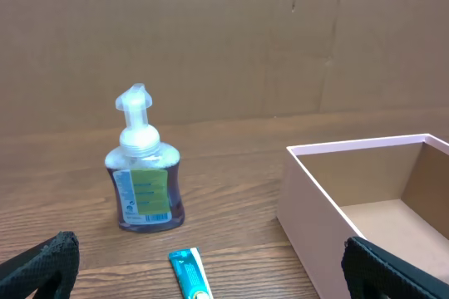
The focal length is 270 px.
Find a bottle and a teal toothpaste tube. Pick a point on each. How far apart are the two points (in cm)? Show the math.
Bottle: pixel (142, 161), depth ≈ 28.0 cm
Teal toothpaste tube: pixel (185, 258), depth ≈ 28.6 cm
Gap across the image ≈ 11.2 cm
Depth gap = 28.6 − 28.0 = 0.6 cm
Straight-line distance = √(gap across the image² + depth gap²) = √(11.2² + 0.6²) = 11.2 cm
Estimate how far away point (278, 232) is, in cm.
32.9
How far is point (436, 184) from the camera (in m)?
0.320
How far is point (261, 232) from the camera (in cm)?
32.9
